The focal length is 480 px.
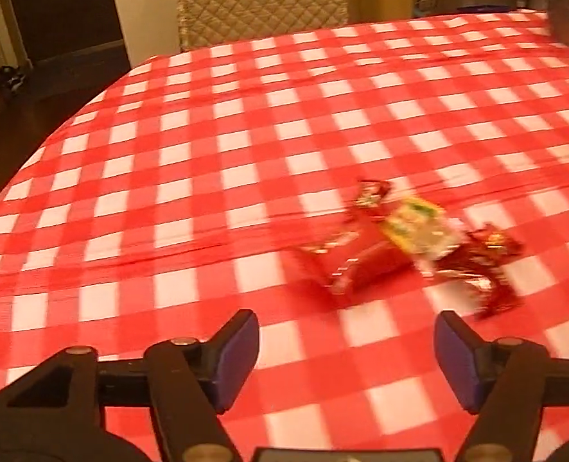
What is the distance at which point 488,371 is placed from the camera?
0.091m

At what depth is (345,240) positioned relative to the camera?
0.924 ft

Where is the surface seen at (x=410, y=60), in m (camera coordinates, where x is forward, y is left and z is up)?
(0.501, -0.139, 0.191)

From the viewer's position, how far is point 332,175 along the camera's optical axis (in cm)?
37.4

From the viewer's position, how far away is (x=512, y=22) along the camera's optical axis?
1.930ft

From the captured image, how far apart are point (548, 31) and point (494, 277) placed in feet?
1.623

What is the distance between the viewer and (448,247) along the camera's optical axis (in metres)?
0.290

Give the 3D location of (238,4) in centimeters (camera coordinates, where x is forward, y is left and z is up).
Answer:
(107.4, 12.4, 54.6)

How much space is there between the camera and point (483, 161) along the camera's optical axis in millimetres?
363

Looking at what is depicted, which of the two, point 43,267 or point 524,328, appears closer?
point 524,328

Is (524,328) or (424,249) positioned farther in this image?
(424,249)

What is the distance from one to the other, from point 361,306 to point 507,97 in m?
0.297

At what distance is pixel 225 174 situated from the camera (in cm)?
39.1

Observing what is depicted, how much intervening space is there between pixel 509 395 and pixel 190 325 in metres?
0.235

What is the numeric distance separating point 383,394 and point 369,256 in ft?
0.269

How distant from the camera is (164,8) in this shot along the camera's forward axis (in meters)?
1.264
